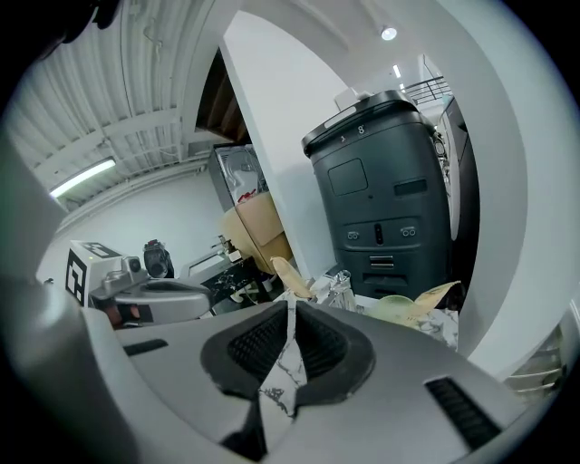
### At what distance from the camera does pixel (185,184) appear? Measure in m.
Maybe 2.71 meters.

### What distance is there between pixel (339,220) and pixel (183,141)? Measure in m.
Somewhere around 2.67 meters.

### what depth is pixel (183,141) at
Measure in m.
Somewhere near 1.65 meters.

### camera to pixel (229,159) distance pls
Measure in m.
The camera is 1.39 meters from pixel (229,159).

